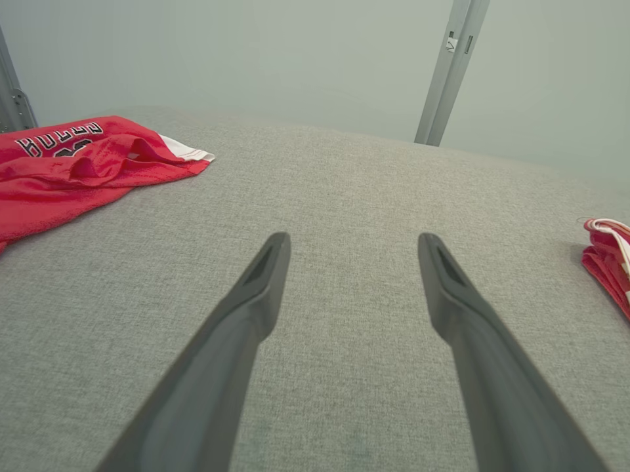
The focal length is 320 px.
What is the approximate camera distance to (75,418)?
15.2 centimetres

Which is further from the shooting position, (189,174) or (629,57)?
(629,57)

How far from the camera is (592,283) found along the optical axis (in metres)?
0.234

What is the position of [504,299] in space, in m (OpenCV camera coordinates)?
(0.135, 0.046, 0.216)

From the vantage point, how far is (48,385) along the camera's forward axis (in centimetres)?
16.0

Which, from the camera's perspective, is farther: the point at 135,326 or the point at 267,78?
the point at 267,78

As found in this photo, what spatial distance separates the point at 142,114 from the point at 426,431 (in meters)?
0.431

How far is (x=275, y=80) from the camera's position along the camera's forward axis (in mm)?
644

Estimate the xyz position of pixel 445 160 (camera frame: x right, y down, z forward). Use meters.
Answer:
(0.165, -0.095, 0.386)

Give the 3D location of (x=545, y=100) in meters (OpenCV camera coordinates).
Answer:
(0.462, -0.272, 0.583)

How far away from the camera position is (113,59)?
2.147ft

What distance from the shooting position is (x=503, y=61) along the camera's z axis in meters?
0.557

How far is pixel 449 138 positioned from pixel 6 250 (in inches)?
27.37

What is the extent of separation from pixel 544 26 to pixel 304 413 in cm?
71.7

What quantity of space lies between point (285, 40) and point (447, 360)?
2.036 feet

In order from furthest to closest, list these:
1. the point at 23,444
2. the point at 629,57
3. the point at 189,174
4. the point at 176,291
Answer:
the point at 629,57
the point at 189,174
the point at 176,291
the point at 23,444

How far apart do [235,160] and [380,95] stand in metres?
0.425

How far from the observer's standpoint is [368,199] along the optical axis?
0.292 metres

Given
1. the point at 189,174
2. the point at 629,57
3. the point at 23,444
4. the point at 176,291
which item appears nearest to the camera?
the point at 23,444

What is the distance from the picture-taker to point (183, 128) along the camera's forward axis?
1.221 ft

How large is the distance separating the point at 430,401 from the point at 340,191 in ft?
0.620

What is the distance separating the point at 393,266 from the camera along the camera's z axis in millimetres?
231

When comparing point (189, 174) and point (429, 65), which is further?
point (429, 65)
